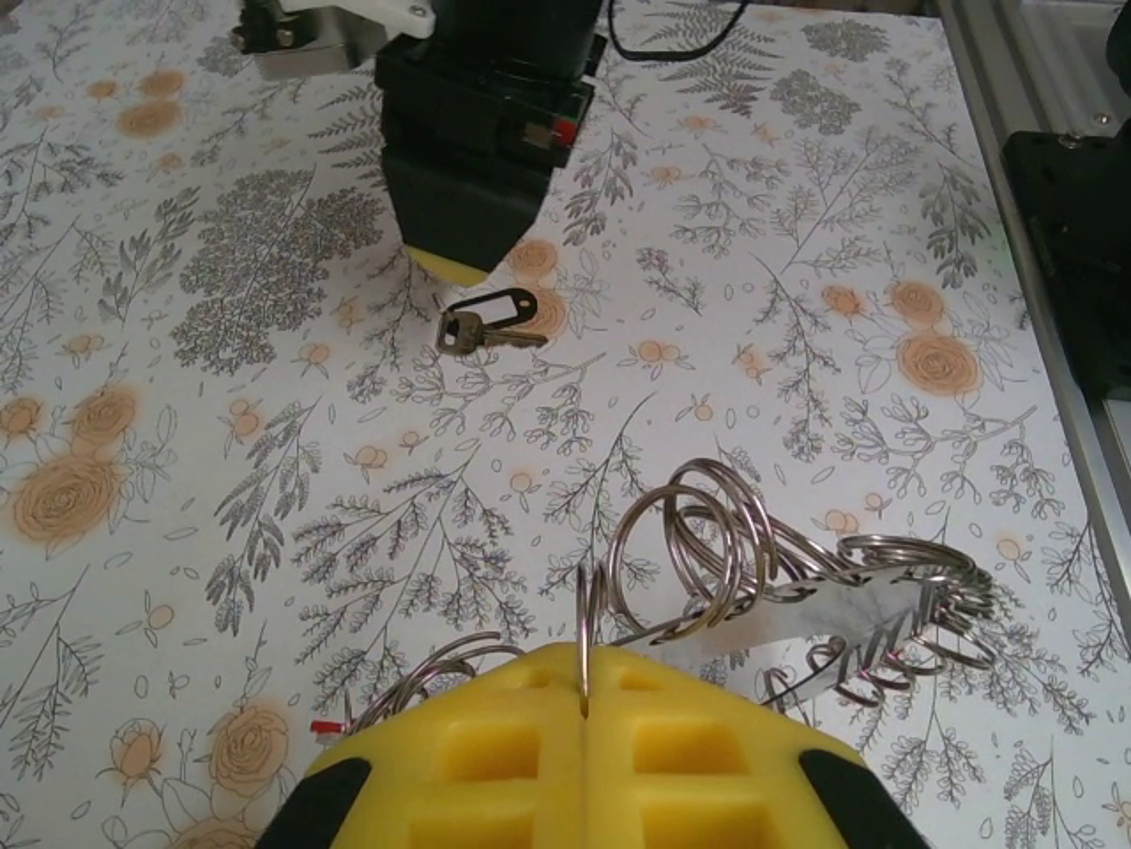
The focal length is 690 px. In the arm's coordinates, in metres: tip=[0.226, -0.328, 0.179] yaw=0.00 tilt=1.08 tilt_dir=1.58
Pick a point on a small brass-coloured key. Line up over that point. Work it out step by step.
Small brass-coloured key: pixel (465, 331)
Going straight down, the gripper lands at: (591, 820)
Offset right in the picture ≈ -0.058 m
Offset up in the picture ≈ 0.211 m
Picture right, in the arm's axes = (cos(yaw), sin(yaw)) = (cos(0.00), sin(0.00)) = (1.000, 0.000)
Picture up, in the arm's axes = (-sin(yaw), cos(yaw)) = (0.000, 1.000)
Move = offset right * picture right + offset up * picture up = -0.058 * (1.000, 0.000) + 0.211 * (0.000, 1.000) = (-0.058, 0.211) m
New position = tip + move = (0.226, -0.328) + (-0.058, 0.211) = (0.168, -0.117) m
Distance to move = sqrt((-0.058)^2 + 0.211^2) = 0.219 m
Already lined up (within 0.02 m)? 0.219 >= 0.02, so no
